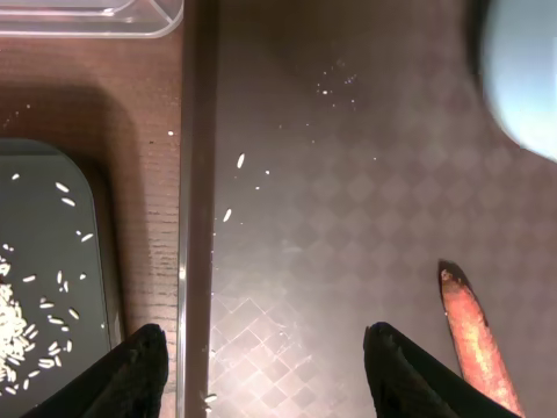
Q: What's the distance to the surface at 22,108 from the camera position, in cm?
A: The depth is 16.9 cm.
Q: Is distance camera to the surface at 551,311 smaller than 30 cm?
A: Yes
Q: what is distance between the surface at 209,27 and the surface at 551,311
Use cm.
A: Around 24.4 cm, point to point.
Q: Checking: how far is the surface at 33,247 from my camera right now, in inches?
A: Close to 7.1 in.
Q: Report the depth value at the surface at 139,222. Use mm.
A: Approximately 187 mm.
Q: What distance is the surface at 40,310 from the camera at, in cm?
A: It's about 18.7 cm away.
